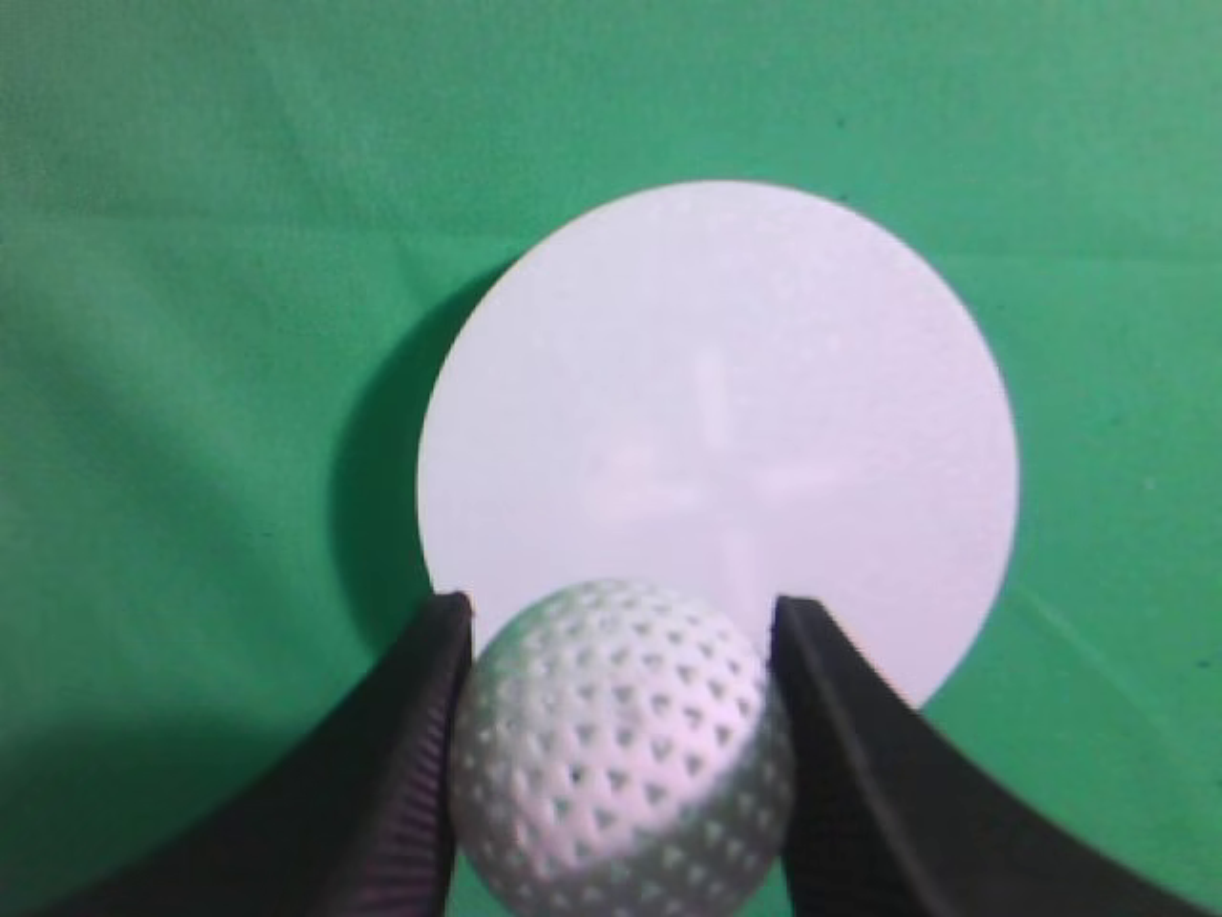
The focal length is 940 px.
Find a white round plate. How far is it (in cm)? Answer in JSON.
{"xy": [718, 396], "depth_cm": 18.7}
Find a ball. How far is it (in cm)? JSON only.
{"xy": [621, 753], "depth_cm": 8.9}
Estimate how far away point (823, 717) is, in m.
0.09
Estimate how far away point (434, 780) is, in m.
0.09
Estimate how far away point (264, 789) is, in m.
0.08
